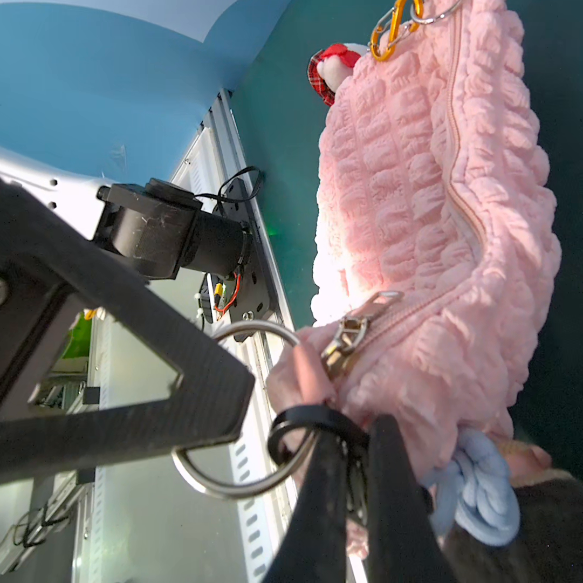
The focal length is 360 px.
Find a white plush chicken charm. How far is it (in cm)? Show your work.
Pixel: (333, 62)
Edge pixels: (315, 90), (347, 43)
Span in the image = sqrt((347 - 315)**2 + (90 - 43)**2) = 57 px
Real span ~ 5.1 cm
Distance = focal length * real span / span in the image = 360 * 5.1 / 57 = 32.2 cm
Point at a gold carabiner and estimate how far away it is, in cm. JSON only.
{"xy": [393, 28], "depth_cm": 24.0}
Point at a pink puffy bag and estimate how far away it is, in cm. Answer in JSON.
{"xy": [426, 363], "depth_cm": 9.8}
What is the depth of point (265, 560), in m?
0.300
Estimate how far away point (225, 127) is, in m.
0.571
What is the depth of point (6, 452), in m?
0.076
